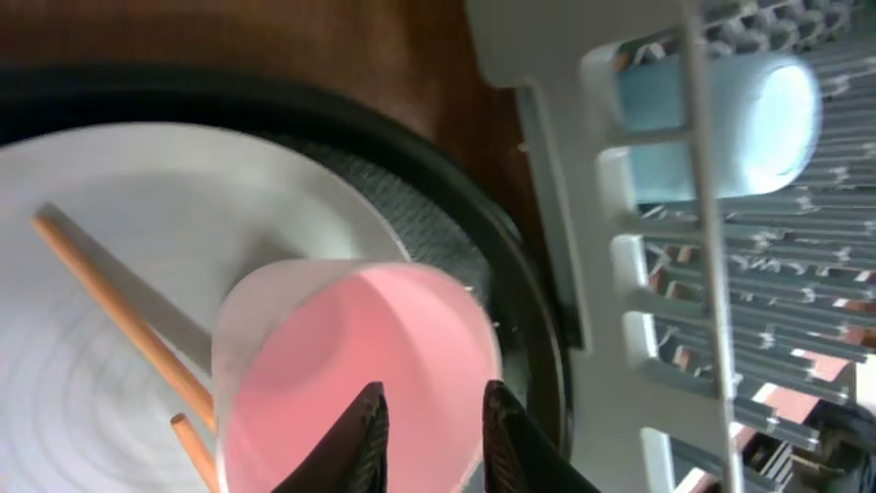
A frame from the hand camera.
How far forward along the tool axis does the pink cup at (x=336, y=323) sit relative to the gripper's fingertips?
Approximately 2.9in.
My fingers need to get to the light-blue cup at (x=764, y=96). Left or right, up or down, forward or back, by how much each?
5.1in right, 1.9in up and 4.4in forward.
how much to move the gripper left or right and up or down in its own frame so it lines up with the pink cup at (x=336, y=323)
1.6in left and 1.3in down.
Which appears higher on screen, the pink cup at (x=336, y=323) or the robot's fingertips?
The pink cup at (x=336, y=323).
